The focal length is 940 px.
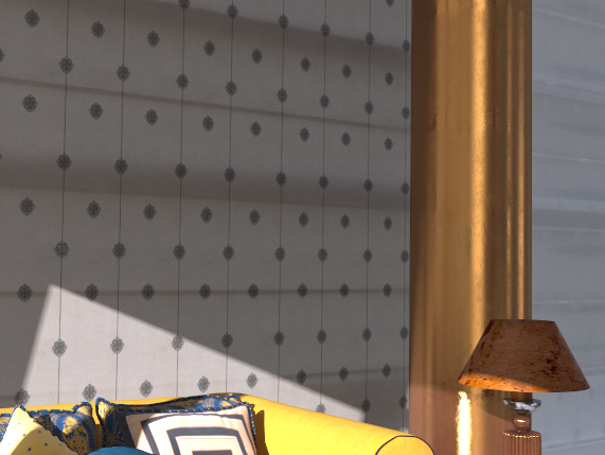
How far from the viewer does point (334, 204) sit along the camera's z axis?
558 centimetres

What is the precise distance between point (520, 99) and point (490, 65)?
195mm

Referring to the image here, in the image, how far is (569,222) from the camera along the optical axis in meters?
6.68

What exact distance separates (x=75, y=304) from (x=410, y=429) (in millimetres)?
1737

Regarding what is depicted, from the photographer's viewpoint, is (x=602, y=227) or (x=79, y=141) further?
(x=602, y=227)

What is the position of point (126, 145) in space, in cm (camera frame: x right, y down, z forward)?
(-90, -42, 474)

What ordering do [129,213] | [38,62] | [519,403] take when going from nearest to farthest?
1. [519,403]
2. [38,62]
3. [129,213]

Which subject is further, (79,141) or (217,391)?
(217,391)

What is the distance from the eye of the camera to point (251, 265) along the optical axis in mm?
5203

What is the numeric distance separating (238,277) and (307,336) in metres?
0.59

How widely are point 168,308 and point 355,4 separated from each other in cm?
221

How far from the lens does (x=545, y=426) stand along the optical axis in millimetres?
6472

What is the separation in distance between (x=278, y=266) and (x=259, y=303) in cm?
24

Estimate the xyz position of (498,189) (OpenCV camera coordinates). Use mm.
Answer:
(775, -152, 3764)

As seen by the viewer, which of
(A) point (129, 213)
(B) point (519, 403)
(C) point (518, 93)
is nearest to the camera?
(B) point (519, 403)

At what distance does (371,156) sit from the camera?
5766 mm

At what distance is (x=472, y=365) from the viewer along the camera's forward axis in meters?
3.27

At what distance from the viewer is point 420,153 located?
12.8ft

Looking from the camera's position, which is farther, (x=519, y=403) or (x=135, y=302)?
(x=135, y=302)

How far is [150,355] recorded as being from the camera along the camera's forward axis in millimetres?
4803

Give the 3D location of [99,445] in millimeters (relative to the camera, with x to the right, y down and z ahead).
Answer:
(-673, 722, 3088)

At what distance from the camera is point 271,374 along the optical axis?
527cm

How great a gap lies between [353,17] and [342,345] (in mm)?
1971
